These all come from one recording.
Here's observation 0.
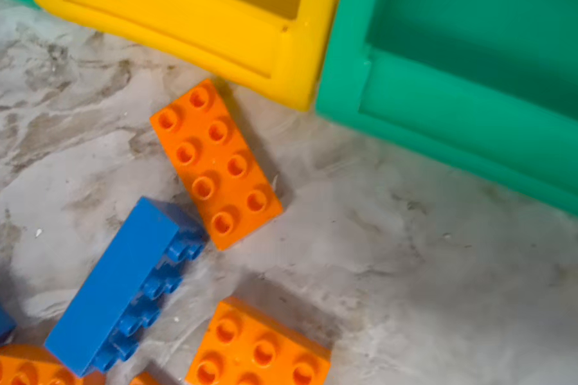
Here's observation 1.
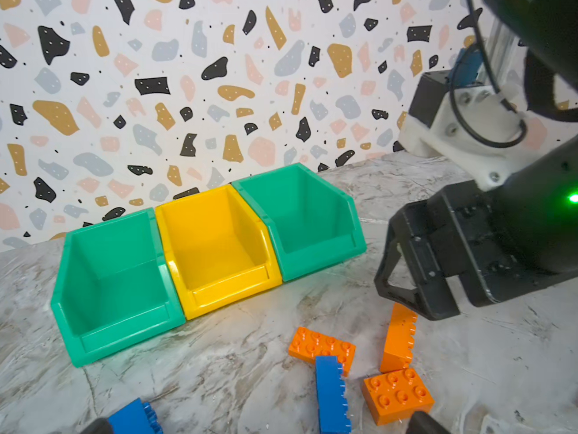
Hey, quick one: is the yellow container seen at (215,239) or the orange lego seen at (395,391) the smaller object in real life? The orange lego
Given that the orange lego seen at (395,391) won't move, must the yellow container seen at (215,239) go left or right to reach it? Right
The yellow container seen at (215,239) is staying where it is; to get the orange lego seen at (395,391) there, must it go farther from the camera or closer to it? Farther
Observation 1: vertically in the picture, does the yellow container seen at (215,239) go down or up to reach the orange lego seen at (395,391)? Down
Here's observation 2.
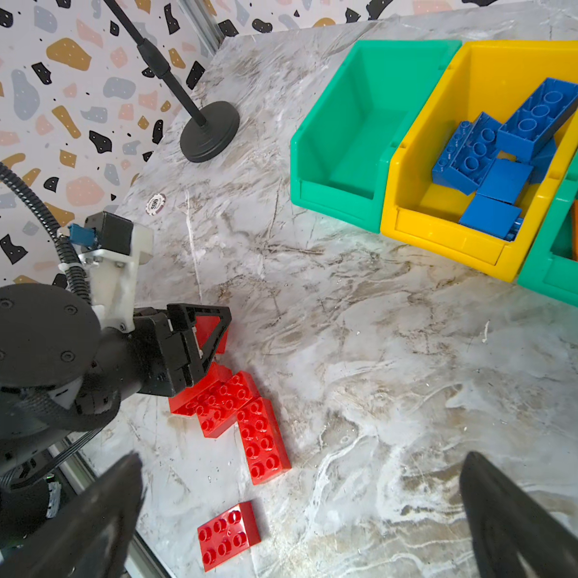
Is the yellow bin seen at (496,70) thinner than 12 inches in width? Yes
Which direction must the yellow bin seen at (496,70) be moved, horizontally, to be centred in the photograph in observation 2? Left
